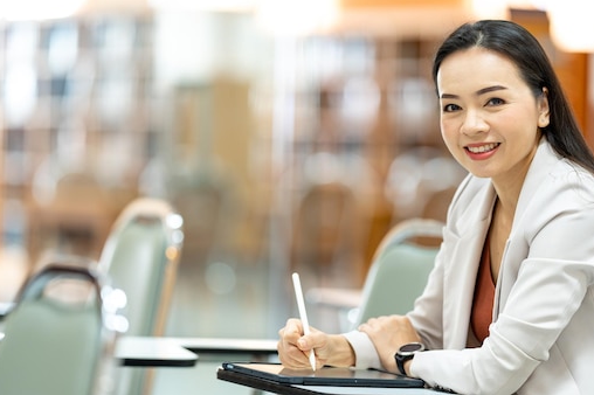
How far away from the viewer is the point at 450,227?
369 centimetres

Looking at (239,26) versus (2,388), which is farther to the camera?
(239,26)

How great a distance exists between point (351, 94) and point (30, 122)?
18.9 ft

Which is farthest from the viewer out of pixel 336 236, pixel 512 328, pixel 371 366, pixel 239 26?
pixel 336 236

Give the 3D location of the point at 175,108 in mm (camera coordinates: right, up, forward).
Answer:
(-663, 490, 10187)

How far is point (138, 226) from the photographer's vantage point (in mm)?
5380

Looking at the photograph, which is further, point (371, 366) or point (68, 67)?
point (68, 67)

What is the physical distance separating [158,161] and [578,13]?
17.3 feet

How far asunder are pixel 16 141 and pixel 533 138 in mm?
8018

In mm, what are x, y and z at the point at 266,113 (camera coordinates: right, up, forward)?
(-177, 477, 10600)

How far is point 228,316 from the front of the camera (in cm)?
1099

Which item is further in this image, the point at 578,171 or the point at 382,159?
the point at 382,159

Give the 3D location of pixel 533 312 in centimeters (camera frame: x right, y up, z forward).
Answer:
(39, -19, 304)

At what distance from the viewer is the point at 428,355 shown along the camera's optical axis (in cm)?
322

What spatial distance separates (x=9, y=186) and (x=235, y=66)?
4.87 feet

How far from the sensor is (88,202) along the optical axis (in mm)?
10876

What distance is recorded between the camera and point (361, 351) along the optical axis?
359cm

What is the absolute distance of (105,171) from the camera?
10998 millimetres

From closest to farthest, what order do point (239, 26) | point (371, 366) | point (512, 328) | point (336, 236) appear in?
point (512, 328)
point (371, 366)
point (239, 26)
point (336, 236)

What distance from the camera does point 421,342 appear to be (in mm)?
3730

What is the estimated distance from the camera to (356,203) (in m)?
14.9

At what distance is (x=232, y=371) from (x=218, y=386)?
2.18m

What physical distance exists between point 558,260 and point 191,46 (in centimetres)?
727
